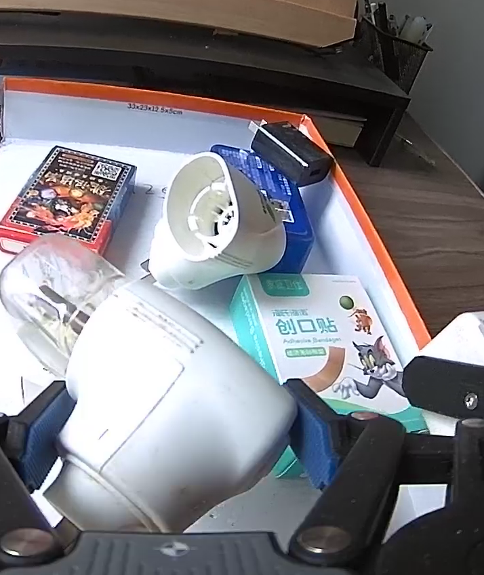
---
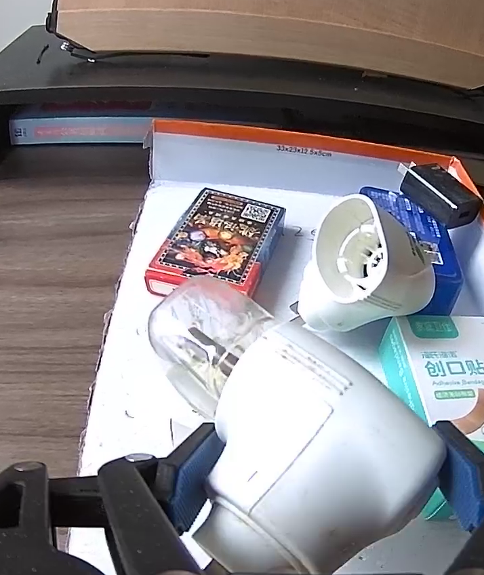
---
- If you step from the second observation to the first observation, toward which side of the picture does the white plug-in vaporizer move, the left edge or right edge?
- Left edge
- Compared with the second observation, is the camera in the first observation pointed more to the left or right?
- Right
